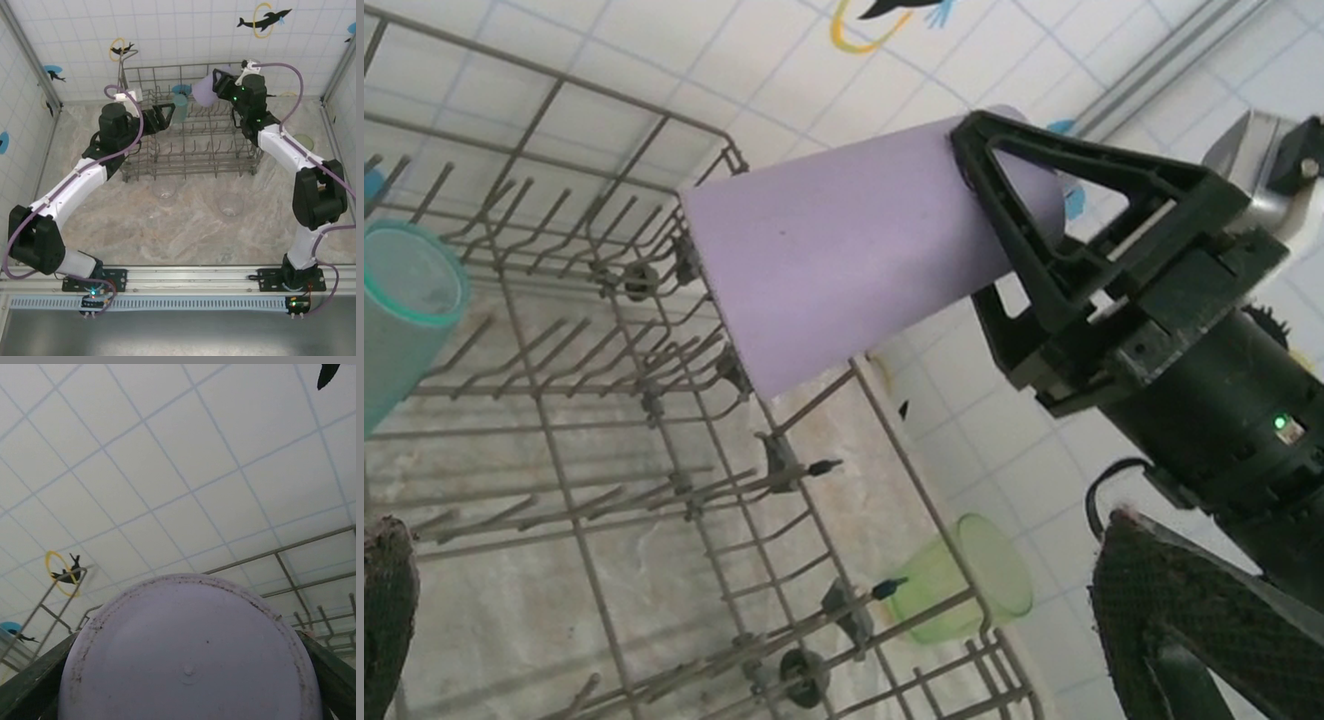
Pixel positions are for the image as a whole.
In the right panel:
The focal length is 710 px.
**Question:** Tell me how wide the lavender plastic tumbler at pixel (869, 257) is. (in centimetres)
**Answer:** 9.5 cm

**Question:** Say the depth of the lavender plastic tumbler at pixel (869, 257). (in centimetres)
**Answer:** 23.9 cm

